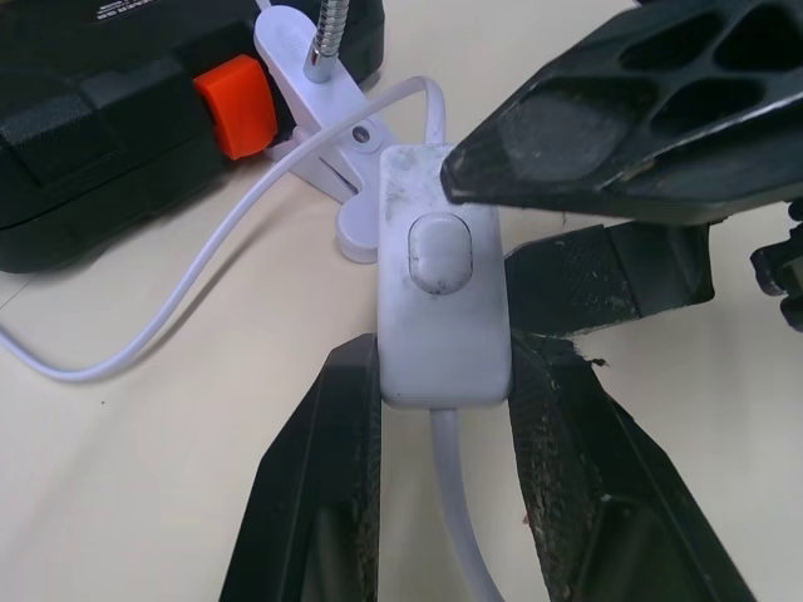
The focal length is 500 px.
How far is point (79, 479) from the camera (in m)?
0.163
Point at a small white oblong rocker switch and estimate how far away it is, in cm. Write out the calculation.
Location: (438, 287)
Edge pixels: (379, 276), (503, 276)
Size in pixels = 503 − 379 = 124 px
Real size ≈ 2.2 cm
Depth = focal length × real size / size in pixels = 500 × 2.2 / 124 = 8.9 cm
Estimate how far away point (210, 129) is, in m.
0.210
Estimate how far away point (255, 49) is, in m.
0.209
